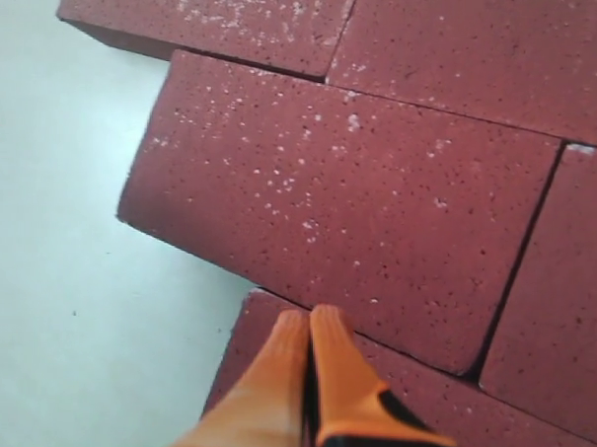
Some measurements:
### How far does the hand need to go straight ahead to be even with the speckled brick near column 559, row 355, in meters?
0.070 meters forward.

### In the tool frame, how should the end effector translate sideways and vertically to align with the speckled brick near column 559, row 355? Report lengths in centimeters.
Move the gripper 10.5 centimeters to the right and 5.5 centimeters down.

